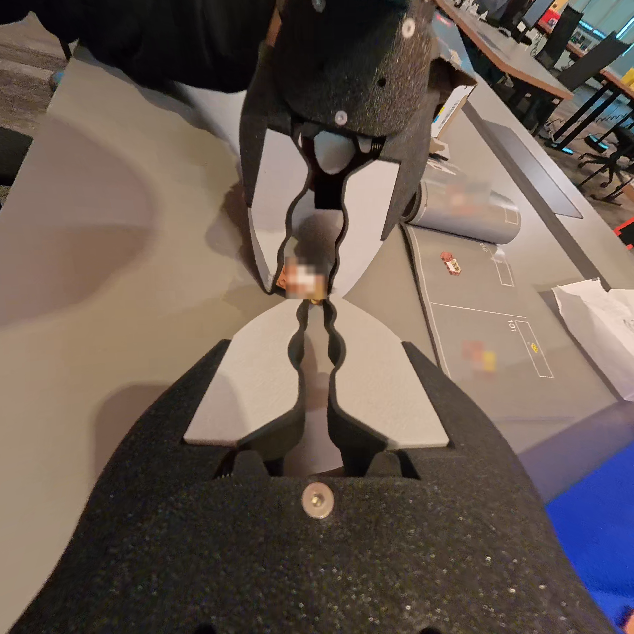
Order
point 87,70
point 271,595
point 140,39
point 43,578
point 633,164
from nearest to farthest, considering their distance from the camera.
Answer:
1. point 271,595
2. point 43,578
3. point 140,39
4. point 87,70
5. point 633,164

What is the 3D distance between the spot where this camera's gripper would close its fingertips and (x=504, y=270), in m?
0.245

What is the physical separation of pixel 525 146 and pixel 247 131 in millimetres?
639

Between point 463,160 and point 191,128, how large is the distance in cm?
37.4

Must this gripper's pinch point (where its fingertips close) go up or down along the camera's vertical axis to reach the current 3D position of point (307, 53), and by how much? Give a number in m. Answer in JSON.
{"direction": "up", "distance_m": 0.110}

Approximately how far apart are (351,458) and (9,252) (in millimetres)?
223

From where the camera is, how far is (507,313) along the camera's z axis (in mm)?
256

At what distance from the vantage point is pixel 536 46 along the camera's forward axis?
363.7 centimetres

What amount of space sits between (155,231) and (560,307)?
15.04 inches

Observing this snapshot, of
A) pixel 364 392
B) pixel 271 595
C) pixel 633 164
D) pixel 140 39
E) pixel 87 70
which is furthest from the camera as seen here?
pixel 633 164

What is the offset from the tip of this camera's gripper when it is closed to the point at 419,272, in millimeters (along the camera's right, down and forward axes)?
(93, -31, 96)

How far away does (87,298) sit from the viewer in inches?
5.90

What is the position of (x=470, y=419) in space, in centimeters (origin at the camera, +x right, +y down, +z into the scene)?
(4.0, 2.7, 6.9)

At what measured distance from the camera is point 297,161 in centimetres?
14.2

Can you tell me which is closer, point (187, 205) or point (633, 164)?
point (187, 205)

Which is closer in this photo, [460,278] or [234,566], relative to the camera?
[234,566]

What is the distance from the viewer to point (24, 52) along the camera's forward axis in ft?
4.500

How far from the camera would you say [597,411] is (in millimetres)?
234

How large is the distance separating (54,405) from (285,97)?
0.596ft

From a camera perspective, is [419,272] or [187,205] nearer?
[187,205]

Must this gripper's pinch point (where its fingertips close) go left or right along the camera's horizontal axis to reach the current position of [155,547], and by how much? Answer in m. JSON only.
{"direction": "left", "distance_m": 0.026}

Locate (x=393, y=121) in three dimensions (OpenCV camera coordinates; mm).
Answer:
(38, -96, 131)

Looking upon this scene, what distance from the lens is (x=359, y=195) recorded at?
5.84 inches

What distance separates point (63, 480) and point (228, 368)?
10.1 cm

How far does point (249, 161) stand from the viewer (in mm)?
143

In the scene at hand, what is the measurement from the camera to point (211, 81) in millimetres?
227

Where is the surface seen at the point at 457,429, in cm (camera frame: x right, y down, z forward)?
(3.5, 2.8, 6.7)
